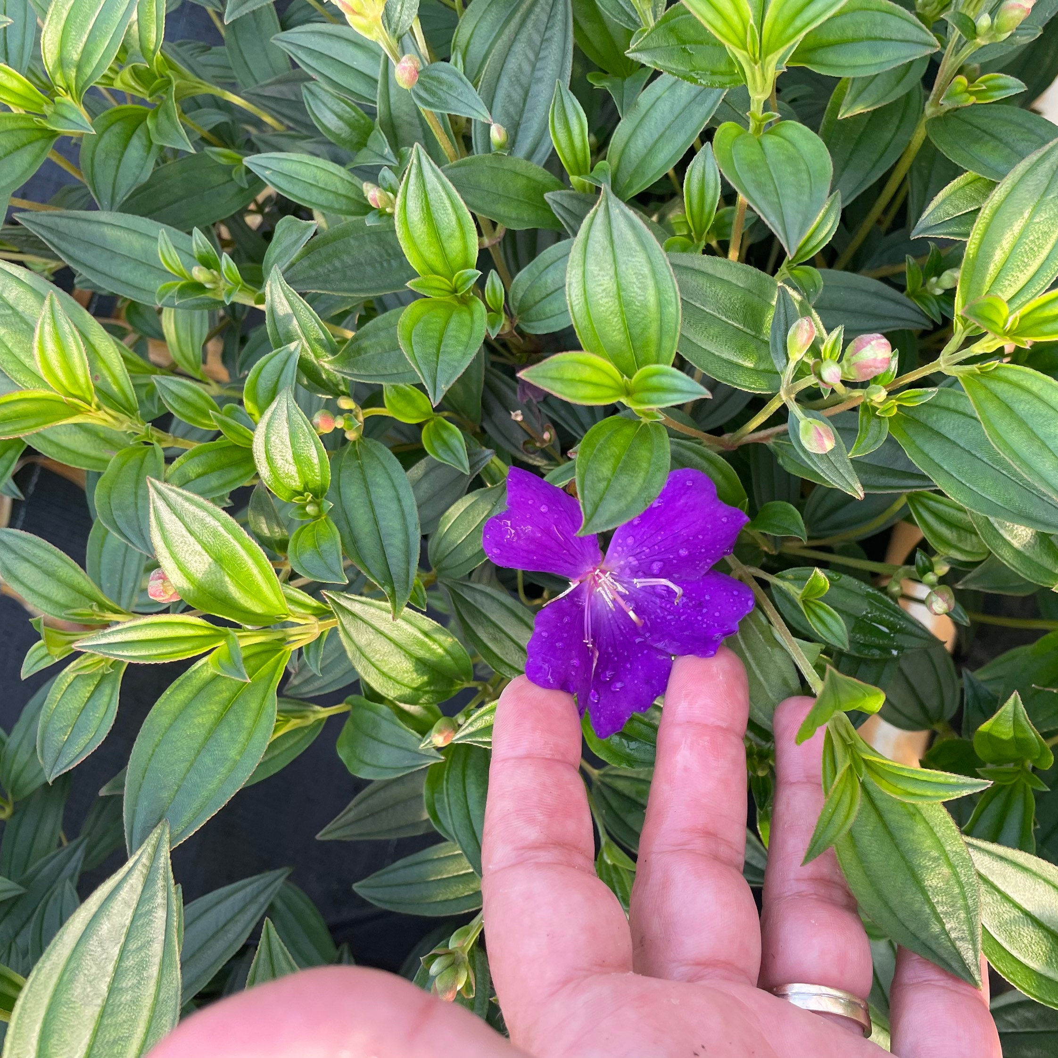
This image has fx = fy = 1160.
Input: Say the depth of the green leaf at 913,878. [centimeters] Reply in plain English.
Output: The depth of the green leaf at 913,878 is 22.2 centimeters.
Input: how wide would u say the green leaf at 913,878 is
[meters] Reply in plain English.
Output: The width across the green leaf at 913,878 works out to 0.023 meters.
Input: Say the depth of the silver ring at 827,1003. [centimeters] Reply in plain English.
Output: The estimated depth of the silver ring at 827,1003 from the camera is 23.5 centimeters.
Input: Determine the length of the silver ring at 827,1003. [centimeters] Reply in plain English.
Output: End to end, the silver ring at 827,1003 spans about 2.1 centimeters.
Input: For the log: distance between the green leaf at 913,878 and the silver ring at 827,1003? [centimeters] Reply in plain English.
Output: The vector from the green leaf at 913,878 to the silver ring at 827,1003 has a length of 3.6 centimeters.
